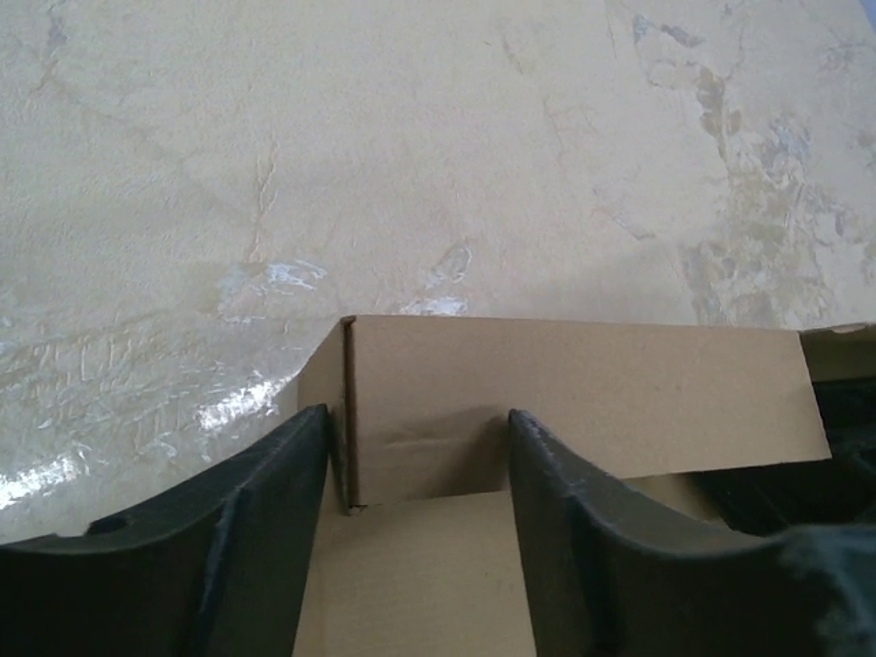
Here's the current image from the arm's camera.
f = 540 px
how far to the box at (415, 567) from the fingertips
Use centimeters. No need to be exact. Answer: 10 centimeters
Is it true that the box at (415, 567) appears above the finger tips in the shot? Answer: no
